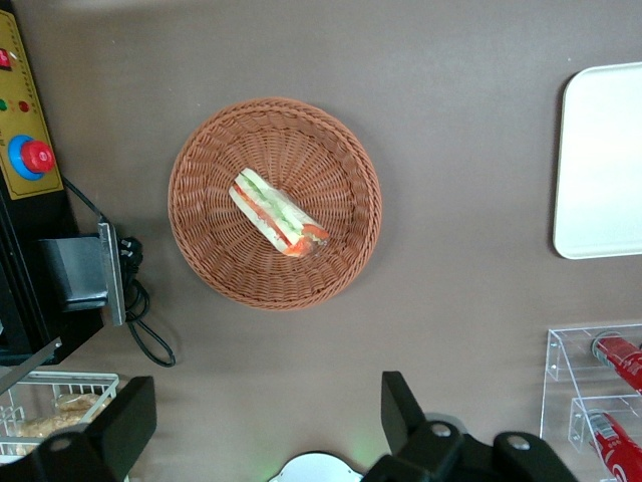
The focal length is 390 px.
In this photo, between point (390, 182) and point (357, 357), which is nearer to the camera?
point (390, 182)

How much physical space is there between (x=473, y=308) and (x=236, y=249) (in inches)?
15.18

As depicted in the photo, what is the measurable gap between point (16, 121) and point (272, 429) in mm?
611

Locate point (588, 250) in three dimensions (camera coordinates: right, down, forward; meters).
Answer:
(0.397, 0.007, 0.580)

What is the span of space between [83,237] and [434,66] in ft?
1.767

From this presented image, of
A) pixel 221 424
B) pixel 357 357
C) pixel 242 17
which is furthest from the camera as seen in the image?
pixel 221 424

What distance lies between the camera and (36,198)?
1.702 feet

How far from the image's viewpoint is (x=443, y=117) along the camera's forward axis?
539 mm

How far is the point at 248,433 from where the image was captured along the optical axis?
705 mm

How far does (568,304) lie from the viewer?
0.611 metres

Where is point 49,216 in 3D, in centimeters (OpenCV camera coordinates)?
(-38.6, -4.2, 54.4)

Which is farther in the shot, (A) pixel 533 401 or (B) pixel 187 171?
(A) pixel 533 401

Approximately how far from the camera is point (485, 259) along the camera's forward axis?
595 mm

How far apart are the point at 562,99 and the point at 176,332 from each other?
0.680m

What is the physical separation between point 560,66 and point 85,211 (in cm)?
71.1

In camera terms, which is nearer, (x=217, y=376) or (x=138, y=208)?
(x=138, y=208)

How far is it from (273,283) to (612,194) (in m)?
0.511

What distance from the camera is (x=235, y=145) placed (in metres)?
0.548

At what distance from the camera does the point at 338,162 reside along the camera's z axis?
0.550 m

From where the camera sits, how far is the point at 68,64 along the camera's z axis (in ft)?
1.762

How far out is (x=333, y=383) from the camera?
669mm

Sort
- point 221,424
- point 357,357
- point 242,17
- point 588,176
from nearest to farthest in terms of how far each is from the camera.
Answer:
point 242,17 < point 588,176 < point 357,357 < point 221,424

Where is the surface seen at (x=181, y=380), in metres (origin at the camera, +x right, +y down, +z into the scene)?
(-0.250, 0.234, 0.678)
